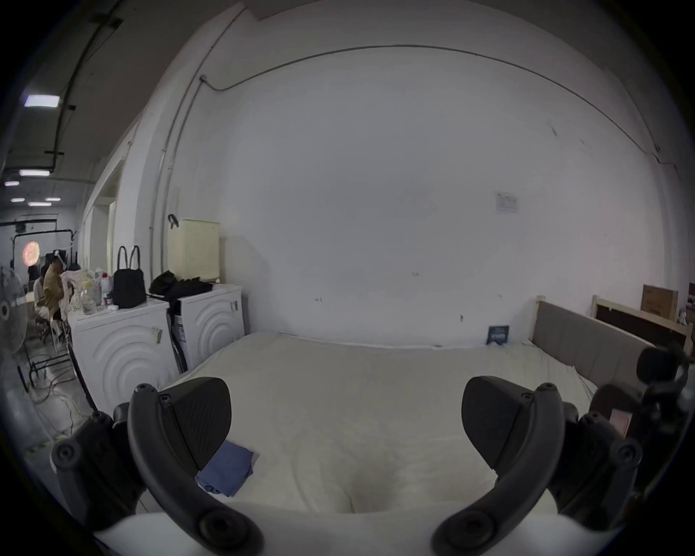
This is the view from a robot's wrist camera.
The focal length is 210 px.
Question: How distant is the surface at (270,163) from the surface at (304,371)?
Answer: 1510 millimeters

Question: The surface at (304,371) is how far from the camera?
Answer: 856 millimeters

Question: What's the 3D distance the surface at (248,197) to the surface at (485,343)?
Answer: 2068 millimeters

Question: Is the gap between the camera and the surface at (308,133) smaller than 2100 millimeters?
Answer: yes

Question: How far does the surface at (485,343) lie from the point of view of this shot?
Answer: 1102 millimeters

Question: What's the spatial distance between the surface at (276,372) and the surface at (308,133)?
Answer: 1592 millimeters

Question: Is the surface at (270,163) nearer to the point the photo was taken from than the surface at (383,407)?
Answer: no

